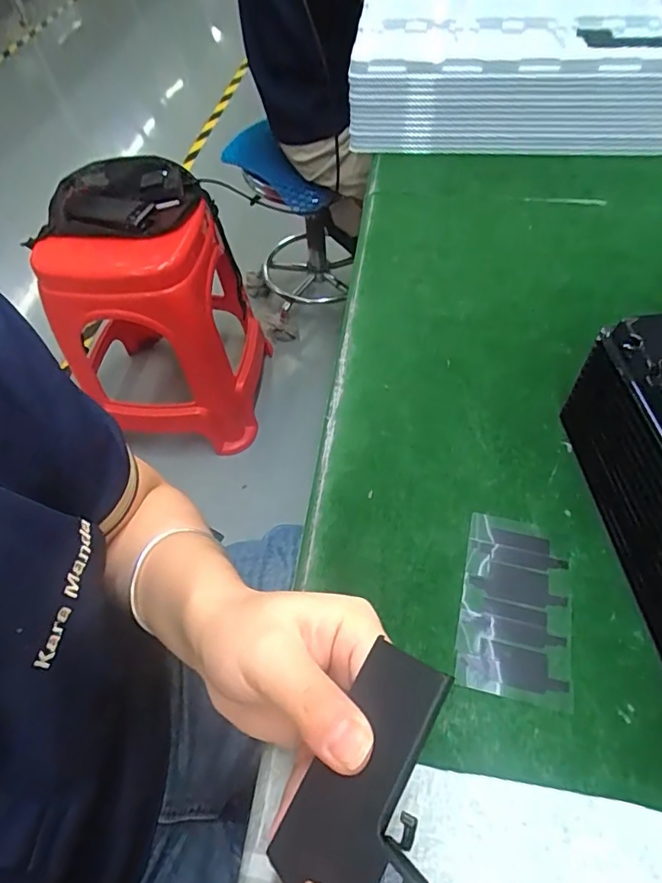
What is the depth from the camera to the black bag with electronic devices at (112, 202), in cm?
100.2
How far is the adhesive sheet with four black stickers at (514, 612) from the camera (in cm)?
27.3
